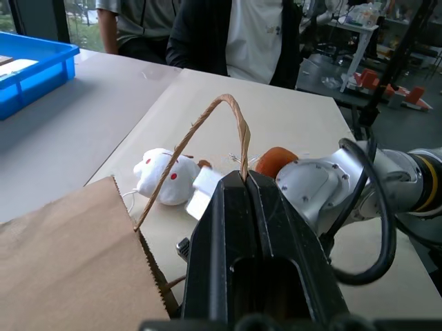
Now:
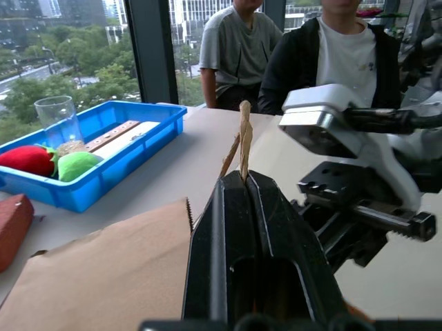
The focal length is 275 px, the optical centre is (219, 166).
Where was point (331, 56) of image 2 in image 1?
[242, 14]
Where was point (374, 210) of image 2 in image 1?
moved
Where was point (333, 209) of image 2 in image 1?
moved
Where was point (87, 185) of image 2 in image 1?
out of view
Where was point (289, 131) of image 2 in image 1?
moved
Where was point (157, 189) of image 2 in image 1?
[39, 141]
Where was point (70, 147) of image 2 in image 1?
out of view
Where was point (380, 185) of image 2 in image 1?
moved
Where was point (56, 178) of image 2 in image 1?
out of view
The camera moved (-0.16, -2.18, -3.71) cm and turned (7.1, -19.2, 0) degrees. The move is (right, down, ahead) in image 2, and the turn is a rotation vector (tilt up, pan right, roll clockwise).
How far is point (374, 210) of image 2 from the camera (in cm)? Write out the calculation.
Match in image 1: it moved, so can't triangulate
Estimated depth ≈ 15.2 cm
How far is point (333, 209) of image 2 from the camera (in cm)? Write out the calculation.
Match in image 1: it moved, so can't triangulate
Estimated depth ≈ 16.7 cm
